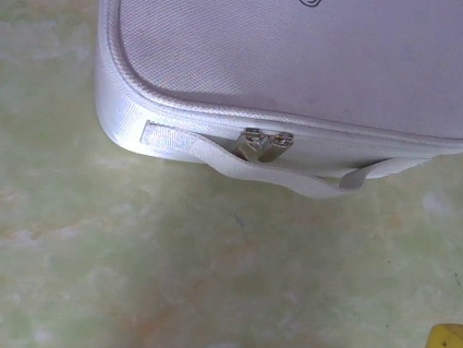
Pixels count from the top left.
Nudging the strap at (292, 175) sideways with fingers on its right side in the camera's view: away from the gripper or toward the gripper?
Toward the gripper

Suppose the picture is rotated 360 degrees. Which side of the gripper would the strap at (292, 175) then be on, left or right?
Right

